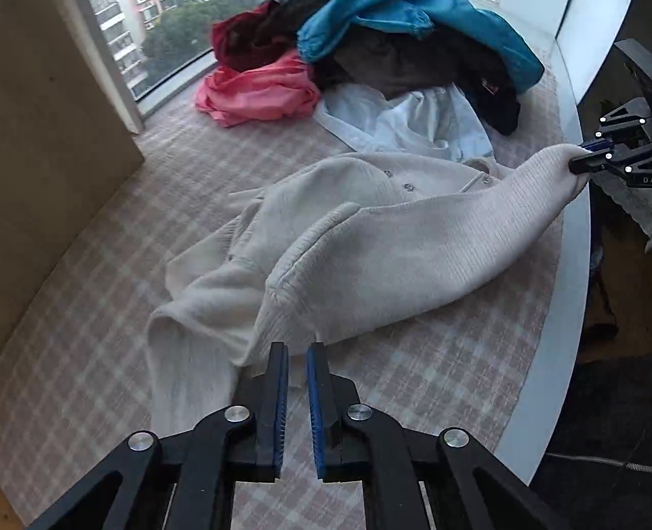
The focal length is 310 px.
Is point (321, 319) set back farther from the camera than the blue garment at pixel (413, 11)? Nope.
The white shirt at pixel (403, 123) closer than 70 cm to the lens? Yep.
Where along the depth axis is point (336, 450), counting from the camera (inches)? 2.7
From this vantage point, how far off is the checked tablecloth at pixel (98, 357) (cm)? 29.6
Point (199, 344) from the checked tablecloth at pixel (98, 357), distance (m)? 0.153
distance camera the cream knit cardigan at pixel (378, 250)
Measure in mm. 290
